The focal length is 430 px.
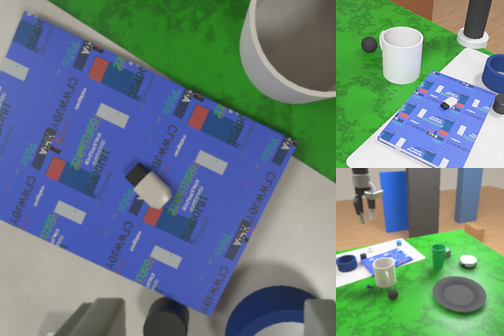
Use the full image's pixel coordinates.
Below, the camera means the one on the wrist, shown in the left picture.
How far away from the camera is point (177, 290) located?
355mm

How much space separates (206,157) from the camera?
13.41 inches

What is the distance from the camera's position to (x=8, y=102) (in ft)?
1.159

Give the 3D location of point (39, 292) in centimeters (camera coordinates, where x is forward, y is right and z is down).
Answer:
(38.1, -10.9, 10.7)

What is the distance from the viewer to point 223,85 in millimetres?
347

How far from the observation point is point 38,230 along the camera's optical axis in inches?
14.25

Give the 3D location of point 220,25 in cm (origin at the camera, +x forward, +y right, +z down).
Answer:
(34.2, 4.2, -11.2)

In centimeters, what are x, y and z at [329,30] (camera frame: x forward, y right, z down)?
(33.0, 12.5, -10.6)

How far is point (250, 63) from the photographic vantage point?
294 mm

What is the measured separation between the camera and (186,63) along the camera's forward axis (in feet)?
1.143

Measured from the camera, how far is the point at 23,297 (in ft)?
1.256

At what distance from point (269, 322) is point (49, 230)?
7.39 inches

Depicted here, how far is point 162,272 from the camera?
1.164ft
